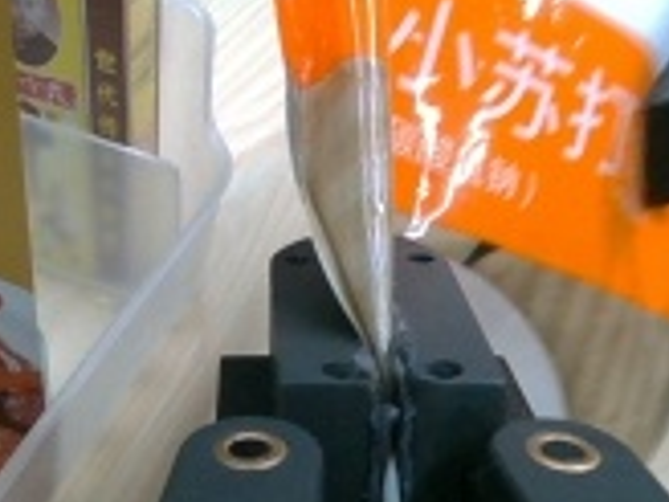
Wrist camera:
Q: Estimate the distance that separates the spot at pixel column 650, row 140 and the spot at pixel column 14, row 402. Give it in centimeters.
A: about 15.3 centimeters
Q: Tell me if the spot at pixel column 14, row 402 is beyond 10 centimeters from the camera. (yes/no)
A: yes
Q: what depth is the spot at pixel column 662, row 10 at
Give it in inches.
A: about 7.4 inches
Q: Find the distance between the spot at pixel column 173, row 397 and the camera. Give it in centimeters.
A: about 26.5 centimeters
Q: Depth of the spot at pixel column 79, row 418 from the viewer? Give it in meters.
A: about 0.218 meters
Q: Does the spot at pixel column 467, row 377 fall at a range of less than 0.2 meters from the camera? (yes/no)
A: yes
